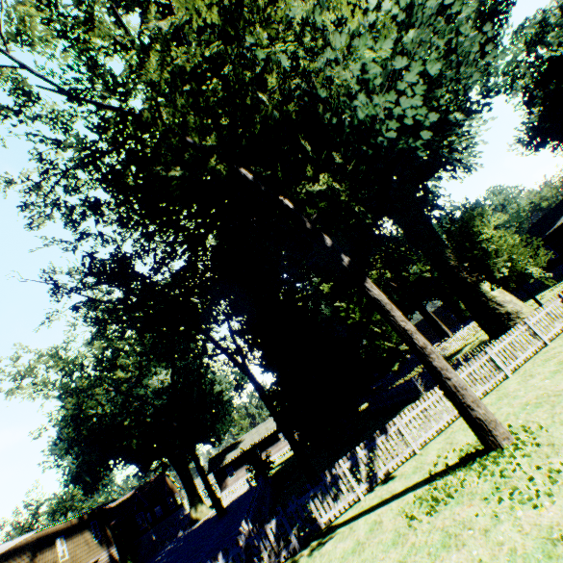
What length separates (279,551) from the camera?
967 centimetres

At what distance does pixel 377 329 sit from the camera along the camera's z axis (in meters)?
49.0

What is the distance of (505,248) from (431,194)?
20.4m

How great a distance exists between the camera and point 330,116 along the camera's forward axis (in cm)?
1329

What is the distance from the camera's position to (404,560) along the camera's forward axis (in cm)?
586

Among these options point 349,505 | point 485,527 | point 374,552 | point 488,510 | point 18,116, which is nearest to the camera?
point 485,527

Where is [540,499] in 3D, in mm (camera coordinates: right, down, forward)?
(4248, 3558, 5012)

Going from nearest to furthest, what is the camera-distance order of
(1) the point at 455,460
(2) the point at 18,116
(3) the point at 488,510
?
(3) the point at 488,510, (1) the point at 455,460, (2) the point at 18,116

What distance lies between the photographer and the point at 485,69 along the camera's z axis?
15424 millimetres

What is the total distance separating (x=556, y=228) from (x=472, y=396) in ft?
118

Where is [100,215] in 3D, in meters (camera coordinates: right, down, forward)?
(-8.43, -3.12, 14.52)

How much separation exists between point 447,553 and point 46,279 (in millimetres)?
20039

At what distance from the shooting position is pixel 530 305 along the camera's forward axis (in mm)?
28047

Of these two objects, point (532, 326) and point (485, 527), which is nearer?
point (485, 527)

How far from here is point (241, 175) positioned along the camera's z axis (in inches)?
411

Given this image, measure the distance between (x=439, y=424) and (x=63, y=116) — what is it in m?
16.5

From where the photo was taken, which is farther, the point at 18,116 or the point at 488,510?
the point at 18,116

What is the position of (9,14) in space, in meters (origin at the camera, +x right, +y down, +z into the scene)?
(-8.18, -8.03, 9.31)

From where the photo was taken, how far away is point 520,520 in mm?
4881

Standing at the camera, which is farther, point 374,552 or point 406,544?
point 374,552

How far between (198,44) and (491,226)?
1738cm

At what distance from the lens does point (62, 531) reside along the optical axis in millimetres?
24788

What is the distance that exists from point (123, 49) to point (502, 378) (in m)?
17.5
